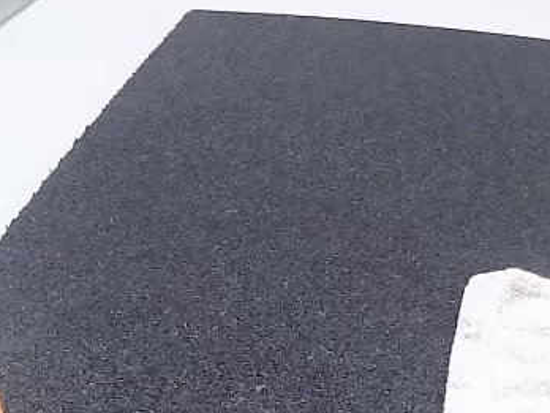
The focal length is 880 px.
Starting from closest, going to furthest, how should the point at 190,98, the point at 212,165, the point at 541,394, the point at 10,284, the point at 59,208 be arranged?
the point at 541,394
the point at 10,284
the point at 59,208
the point at 212,165
the point at 190,98

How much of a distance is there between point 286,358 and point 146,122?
249mm

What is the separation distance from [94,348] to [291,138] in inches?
8.89

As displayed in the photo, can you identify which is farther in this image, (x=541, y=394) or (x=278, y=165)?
(x=278, y=165)

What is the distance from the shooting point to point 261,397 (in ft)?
1.194

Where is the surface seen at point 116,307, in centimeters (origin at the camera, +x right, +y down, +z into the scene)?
(-7.7, 4.8, 41.4)

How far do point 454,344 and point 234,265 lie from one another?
4.74 inches

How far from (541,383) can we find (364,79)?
12.93 inches

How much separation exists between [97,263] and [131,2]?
0.441 metres

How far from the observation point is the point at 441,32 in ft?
2.417

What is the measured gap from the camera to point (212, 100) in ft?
2.000

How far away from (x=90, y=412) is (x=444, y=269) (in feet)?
0.644

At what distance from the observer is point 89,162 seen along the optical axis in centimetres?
53.5

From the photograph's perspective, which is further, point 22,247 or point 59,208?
point 59,208

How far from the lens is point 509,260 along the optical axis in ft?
1.476

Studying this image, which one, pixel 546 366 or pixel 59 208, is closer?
pixel 546 366

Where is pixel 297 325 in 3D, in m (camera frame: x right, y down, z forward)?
(0.010, 0.055, 0.405)

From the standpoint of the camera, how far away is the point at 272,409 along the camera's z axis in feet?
1.178

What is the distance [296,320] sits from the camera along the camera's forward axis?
16.06 inches

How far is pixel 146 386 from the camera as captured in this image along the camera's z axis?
36.9 centimetres

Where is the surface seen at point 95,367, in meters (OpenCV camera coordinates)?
(-0.081, 0.072, 0.378)

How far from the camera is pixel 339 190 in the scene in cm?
50.7

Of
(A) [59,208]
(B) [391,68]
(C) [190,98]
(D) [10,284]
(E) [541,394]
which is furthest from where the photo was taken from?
(B) [391,68]
